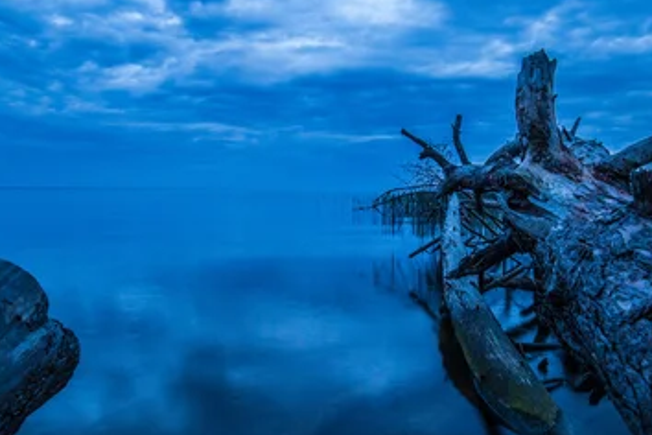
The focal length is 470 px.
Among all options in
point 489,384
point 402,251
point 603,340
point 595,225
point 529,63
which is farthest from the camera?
point 402,251

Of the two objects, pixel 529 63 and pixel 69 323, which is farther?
pixel 69 323

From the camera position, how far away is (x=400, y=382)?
555cm

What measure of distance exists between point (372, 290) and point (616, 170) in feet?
20.7

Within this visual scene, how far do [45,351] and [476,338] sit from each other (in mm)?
4258

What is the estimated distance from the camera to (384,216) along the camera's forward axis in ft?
86.0

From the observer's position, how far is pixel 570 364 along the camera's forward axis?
564 centimetres

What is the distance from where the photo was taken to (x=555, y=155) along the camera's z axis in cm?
489

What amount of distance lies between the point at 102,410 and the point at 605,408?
5.05 m

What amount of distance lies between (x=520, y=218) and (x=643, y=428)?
117 inches

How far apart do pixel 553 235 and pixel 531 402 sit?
1461 millimetres

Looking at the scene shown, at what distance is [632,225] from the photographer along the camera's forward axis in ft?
9.31

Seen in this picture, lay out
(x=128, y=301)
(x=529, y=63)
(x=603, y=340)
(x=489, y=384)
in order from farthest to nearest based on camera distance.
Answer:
(x=128, y=301) → (x=529, y=63) → (x=489, y=384) → (x=603, y=340)

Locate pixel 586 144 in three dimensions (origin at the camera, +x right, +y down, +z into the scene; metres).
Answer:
(3.69, -1.02, 6.28)

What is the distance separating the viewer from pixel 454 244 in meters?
8.02

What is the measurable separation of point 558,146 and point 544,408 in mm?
2743

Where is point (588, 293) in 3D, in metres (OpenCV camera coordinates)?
(1.63, 0.47, 2.78)

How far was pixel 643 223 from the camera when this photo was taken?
280cm

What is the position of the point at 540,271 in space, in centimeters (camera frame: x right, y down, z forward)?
(185, 46, 390)

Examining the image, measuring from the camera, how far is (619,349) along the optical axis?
2287 mm

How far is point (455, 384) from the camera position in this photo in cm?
530

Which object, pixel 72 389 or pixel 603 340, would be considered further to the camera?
pixel 72 389

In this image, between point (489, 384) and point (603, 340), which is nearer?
point (603, 340)
